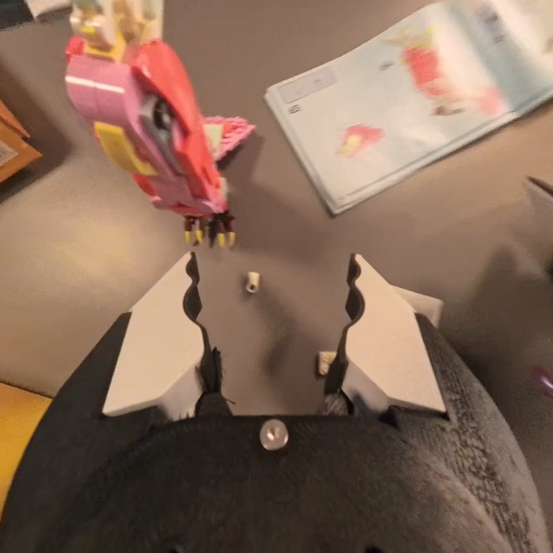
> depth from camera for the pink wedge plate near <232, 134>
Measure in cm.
17.9 cm
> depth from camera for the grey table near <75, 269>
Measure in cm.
18.1 cm
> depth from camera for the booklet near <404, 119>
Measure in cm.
20.8 cm
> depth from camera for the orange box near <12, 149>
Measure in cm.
16.7 cm
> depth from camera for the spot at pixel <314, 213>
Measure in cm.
19.8 cm
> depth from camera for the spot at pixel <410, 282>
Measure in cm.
19.7 cm
